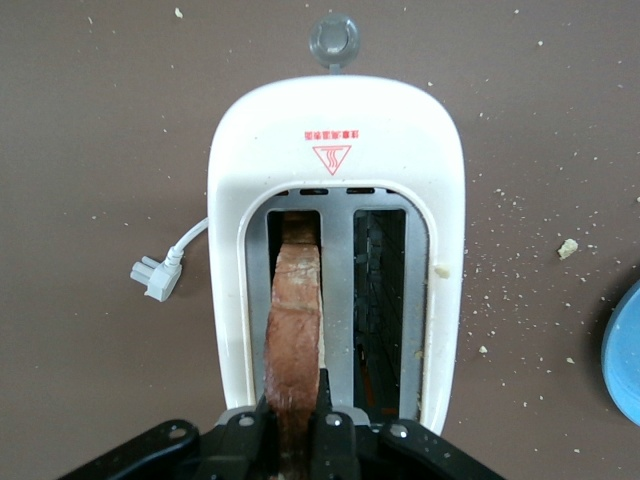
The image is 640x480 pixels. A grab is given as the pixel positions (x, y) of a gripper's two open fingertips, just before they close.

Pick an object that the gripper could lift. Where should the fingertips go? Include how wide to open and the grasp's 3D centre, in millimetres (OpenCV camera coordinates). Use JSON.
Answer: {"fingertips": [[137, 242], [194, 272]], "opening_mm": 57, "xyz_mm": [-141, 12, 348]}

